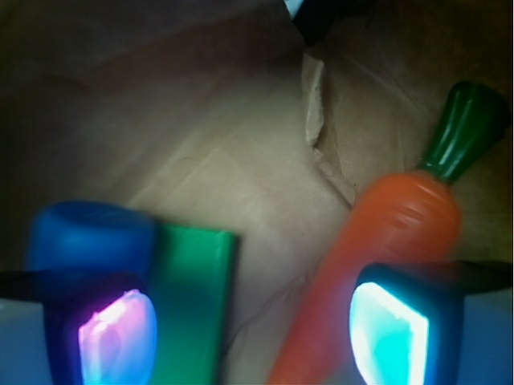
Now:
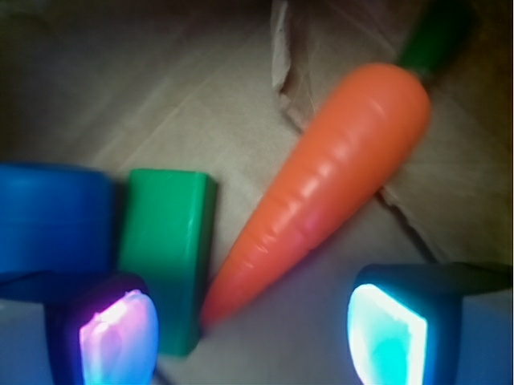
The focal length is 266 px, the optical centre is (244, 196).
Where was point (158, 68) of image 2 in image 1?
[187, 121]
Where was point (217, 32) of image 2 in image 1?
[242, 86]
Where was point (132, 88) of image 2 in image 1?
[162, 141]
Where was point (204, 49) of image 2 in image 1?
[230, 102]
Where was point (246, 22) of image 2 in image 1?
[270, 75]
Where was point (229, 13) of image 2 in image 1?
[254, 67]
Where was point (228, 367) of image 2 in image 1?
out of view
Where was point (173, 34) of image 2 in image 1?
[201, 89]
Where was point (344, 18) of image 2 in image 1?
[366, 73]
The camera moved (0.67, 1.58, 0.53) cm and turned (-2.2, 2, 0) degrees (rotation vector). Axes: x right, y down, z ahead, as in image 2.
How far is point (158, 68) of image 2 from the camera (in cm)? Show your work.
Same point in image 1: (187, 121)
Lens distortion: small
Without the rotation = (187, 121) rotated by (2.2, -2, 0) degrees = (176, 109)
Disparity in y = 109 - 68 = 41 px
Pixels from centre = 109 - 196 = -87 px
Depth = (focal length × move down - pixels from centre × move ahead) / disparity = (266 × 1.58 - (-87) × 0.53) / 41 = (420.28 - (-46.11)) / 41 = 466.39 / 41 = 11.4 cm
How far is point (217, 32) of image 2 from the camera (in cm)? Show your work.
Same point in image 1: (242, 86)
Lens distortion: too large to triangulate
Depth by eye ≈ 10.7 cm
